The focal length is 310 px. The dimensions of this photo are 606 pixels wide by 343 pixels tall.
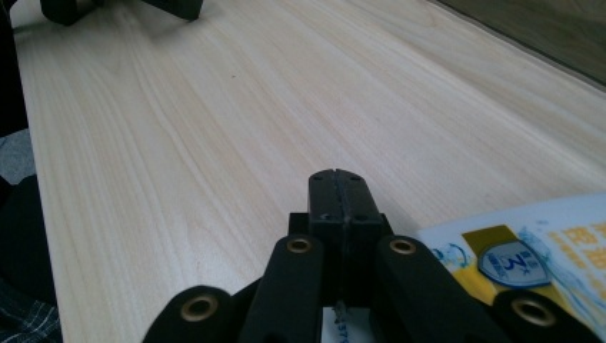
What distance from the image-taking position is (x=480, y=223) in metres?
0.118

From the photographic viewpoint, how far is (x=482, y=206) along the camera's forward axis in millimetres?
122

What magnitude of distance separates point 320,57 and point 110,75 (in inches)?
6.10

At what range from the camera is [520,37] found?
0.150 m

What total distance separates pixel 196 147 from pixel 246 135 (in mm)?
29

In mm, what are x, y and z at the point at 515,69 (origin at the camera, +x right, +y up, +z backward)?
(103, 49, -149)

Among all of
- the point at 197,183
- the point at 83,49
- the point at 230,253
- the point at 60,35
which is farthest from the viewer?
the point at 60,35

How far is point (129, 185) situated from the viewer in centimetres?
16.7

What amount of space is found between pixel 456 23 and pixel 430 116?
0.066 meters

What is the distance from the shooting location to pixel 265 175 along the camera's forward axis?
0.151m

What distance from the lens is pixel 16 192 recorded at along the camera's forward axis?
247 mm

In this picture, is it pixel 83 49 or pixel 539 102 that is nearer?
pixel 539 102

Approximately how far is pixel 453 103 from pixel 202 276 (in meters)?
0.139

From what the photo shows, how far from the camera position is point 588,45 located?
128mm

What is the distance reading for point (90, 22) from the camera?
27.1 cm

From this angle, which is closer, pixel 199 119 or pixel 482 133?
pixel 482 133

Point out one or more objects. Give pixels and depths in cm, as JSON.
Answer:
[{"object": "blue-and-white printed packet", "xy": [530, 250], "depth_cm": 9.9}]

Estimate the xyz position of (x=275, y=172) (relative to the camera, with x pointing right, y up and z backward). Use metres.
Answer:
(-0.013, 0.000, -0.151)
